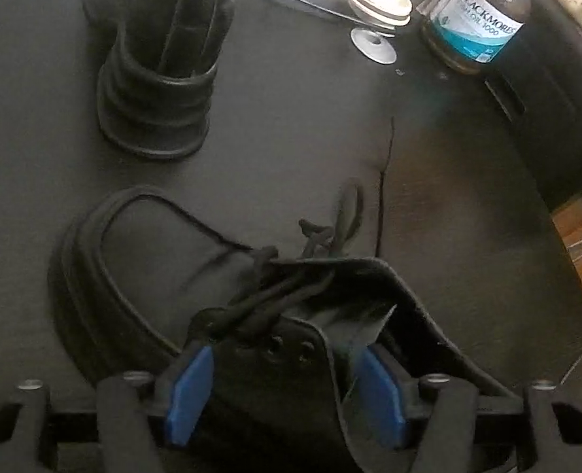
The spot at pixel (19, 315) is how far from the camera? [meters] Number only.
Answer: 0.238
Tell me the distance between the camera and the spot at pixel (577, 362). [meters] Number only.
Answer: 0.409
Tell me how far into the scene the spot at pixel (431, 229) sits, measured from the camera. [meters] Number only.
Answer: 0.407
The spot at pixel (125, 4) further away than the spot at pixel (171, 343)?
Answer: Yes.
